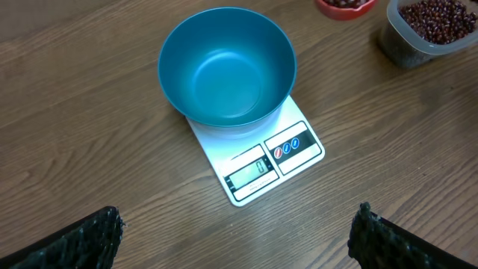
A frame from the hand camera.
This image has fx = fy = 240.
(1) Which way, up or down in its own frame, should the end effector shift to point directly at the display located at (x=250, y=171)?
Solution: The gripper should go down.
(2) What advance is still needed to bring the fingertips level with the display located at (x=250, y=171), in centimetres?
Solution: Something like 20.8 cm.
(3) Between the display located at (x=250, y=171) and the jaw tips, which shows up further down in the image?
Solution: The jaw tips are further down in the image.
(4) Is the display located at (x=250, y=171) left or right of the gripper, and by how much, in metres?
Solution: Best guess: 0.015 m right.
